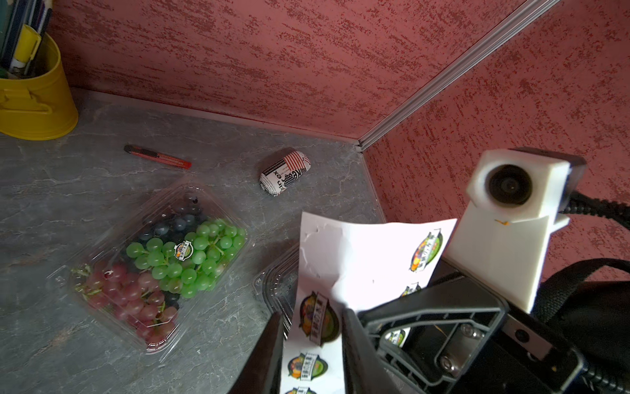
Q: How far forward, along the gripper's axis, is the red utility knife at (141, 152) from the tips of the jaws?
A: Around 31.4 cm.
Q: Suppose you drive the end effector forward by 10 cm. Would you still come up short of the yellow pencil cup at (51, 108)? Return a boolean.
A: True
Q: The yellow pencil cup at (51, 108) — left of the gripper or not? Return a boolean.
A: True
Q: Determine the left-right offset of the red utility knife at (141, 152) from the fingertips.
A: Left 29.9 cm.
